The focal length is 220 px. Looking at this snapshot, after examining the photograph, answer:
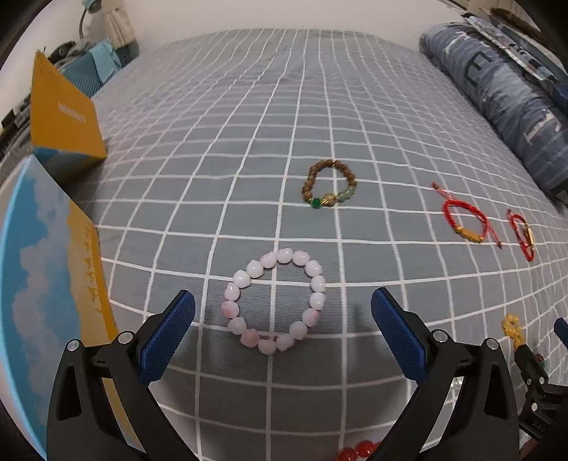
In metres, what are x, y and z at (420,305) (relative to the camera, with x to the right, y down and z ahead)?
(0.109, 0.057, 0.141)

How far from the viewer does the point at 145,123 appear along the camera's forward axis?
1.023ft

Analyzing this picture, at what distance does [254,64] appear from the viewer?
1.558 ft

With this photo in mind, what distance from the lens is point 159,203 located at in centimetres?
19.7

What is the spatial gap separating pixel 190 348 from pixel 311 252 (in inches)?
4.58

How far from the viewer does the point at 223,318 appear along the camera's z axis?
141 mm

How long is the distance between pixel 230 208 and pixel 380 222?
0.14 metres

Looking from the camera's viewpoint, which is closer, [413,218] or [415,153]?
[413,218]

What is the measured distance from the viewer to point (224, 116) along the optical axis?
0.979 feet

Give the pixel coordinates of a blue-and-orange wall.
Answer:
(49,283)

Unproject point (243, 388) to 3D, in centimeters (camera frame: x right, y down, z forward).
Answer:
(-2.6, 10.3, 11.6)

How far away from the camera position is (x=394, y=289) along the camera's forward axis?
14.9 cm

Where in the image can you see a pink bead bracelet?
(275,301)

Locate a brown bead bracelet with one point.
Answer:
(328, 184)

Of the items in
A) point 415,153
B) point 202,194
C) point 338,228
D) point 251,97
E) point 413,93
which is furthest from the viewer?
point 413,93

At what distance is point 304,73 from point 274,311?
0.53m

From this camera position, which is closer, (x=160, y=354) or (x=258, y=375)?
(x=160, y=354)

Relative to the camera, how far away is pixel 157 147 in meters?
0.26

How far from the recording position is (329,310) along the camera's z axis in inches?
5.65

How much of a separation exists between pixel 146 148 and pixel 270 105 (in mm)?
210
